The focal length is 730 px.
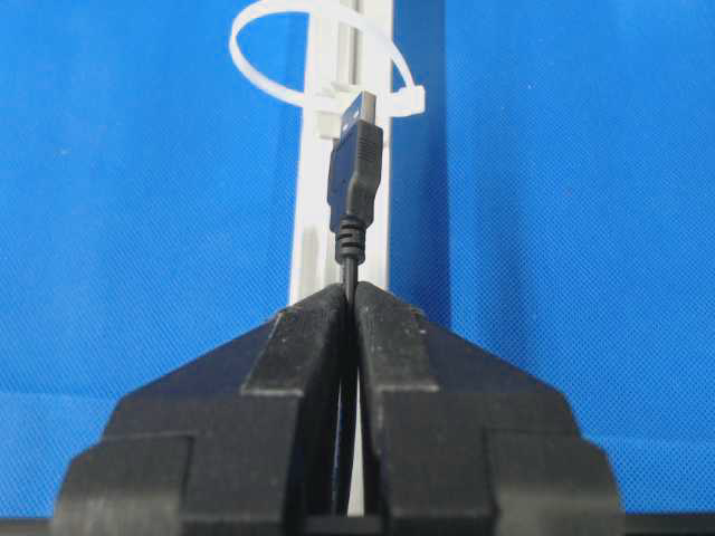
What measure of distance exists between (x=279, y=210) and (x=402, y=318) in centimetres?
14.0

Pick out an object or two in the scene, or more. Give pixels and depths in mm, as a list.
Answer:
- plug (355,184): 161 mm

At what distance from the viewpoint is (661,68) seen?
28.4 centimetres

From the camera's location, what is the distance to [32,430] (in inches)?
8.67

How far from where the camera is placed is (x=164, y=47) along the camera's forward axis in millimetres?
277

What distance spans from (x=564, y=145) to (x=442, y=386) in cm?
20.6

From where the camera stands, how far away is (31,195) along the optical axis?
0.251m

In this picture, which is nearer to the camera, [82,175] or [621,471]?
[621,471]

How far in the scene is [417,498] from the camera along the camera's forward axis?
66 millimetres

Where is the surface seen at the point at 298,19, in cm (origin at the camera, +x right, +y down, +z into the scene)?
(-2.1, -10.2, 28.5)

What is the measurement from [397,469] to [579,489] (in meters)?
0.017

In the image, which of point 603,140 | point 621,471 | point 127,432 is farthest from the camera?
point 603,140

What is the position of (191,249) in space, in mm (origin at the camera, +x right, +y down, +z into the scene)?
(-55, -10, 246)

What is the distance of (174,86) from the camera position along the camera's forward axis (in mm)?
271

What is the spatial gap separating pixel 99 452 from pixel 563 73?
25.5 centimetres

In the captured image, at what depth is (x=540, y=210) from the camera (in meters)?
0.257

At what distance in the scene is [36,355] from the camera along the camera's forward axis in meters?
0.229

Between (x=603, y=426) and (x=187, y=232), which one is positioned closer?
(x=603, y=426)
